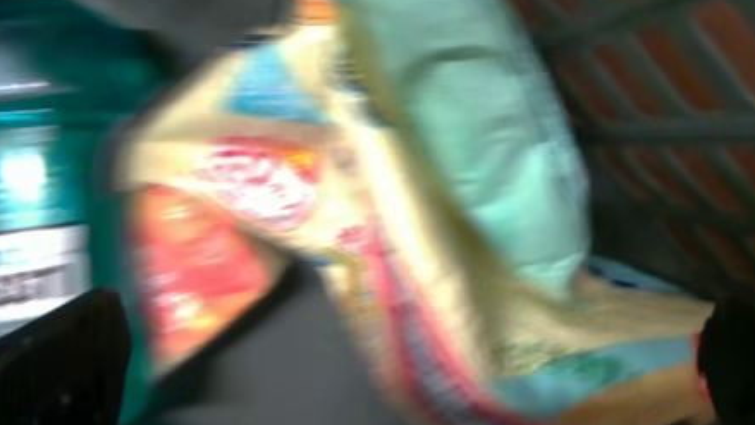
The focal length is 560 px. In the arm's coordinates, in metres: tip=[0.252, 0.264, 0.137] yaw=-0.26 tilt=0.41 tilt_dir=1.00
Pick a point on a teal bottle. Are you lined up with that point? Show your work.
Teal bottle: pixel (12, 81)
Going straight down, the gripper lands at: (407, 281)
Gap right in the image ≈ -0.114 m
Gap up in the image ≈ 0.044 m
Image right, in the arm's axes = (cos(yaw), sin(yaw)) = (cos(-0.26), sin(-0.26)) = (0.966, -0.257)
Image up, in the arm's axes = (-sin(yaw), cos(yaw)) = (0.257, 0.966)
Move = gap right · image right + gap up · image up = -0.114 · (0.966, -0.257) + 0.044 · (0.257, 0.966) = (-0.099, 0.072) m
New position = tip + move = (0.252, 0.264) + (-0.099, 0.072) = (0.153, 0.336) m
Distance to move = √((-0.099)² + 0.072²) = 0.122 m
Lined up (within 0.02 m)? 0.122 ≥ 0.02, so no
